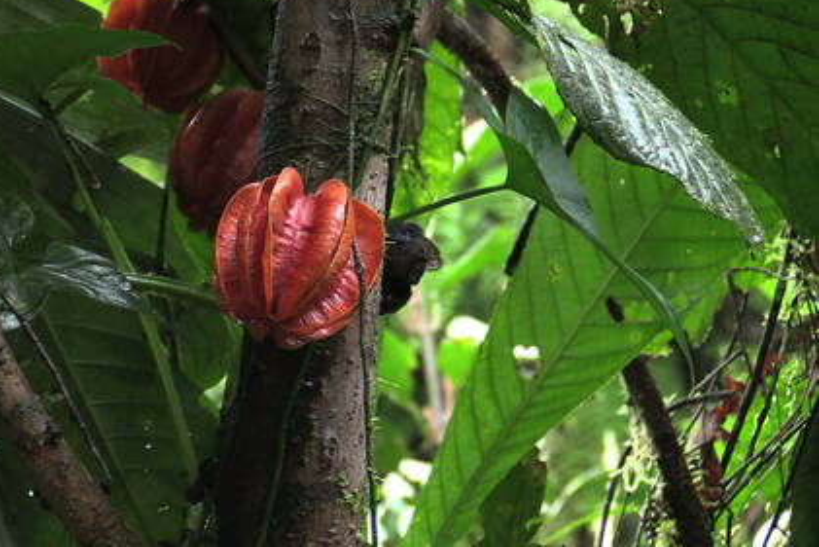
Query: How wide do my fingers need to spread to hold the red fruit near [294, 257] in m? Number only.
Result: 0.073
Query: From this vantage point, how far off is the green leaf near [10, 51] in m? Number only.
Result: 0.985
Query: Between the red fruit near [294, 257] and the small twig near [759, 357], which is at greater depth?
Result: small twig
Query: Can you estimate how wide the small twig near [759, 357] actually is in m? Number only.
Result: 0.005
